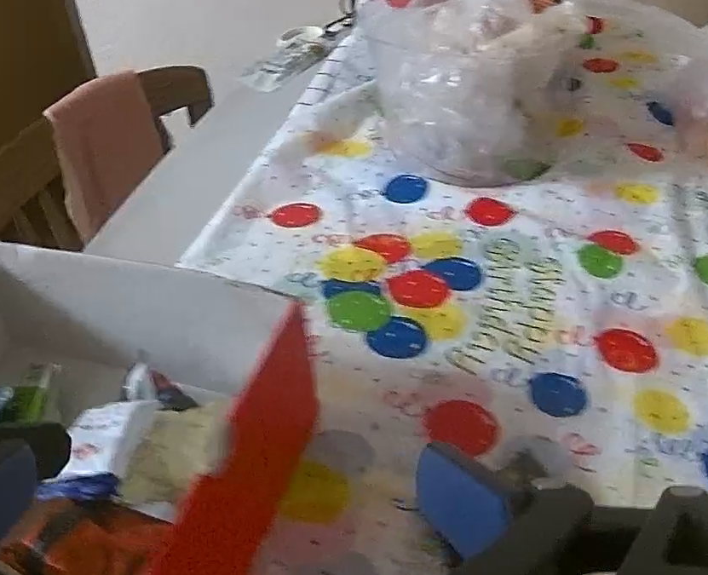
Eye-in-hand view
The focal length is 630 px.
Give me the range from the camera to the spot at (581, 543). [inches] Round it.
3 in

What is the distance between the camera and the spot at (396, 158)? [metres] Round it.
0.65 m

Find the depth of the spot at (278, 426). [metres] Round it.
0.34 m

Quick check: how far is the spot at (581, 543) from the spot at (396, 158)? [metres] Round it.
0.59 m

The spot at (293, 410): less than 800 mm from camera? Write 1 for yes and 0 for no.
1

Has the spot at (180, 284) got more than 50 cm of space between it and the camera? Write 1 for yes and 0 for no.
0

